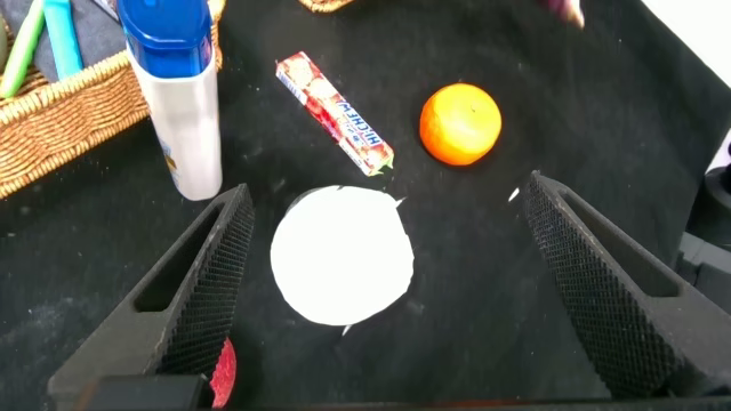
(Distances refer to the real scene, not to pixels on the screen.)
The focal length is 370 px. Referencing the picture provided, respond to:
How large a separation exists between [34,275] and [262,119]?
0.19 meters

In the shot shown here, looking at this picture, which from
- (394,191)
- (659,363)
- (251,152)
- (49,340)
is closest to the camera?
(659,363)

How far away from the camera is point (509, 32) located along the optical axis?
1.503ft

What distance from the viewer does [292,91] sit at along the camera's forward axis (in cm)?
33.2

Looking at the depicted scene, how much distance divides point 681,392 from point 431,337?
0.24 m

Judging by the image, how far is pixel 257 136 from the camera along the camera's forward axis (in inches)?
12.19

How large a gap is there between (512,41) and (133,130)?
42.8cm

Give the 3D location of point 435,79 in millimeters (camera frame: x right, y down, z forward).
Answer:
(83, -133, 394)

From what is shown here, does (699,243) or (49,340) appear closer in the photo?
(49,340)

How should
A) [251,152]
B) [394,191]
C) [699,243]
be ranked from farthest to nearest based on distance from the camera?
[699,243] → [394,191] → [251,152]

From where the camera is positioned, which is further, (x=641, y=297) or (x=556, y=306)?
(x=556, y=306)

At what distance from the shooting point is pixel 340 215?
0.27 metres

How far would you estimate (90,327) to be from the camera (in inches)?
9.09

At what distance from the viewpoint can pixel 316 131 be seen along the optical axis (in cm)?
32.8

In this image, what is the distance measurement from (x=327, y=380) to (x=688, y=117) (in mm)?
607

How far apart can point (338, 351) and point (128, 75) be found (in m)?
0.24

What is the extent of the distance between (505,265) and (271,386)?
22.7 centimetres

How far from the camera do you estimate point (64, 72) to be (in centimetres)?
24.5

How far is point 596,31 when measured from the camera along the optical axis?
0.52 meters

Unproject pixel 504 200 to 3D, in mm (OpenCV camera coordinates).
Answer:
(145, -4, 367)

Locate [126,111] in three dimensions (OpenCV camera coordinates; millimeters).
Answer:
(-169, -68, 267)

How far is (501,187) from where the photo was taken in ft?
1.22
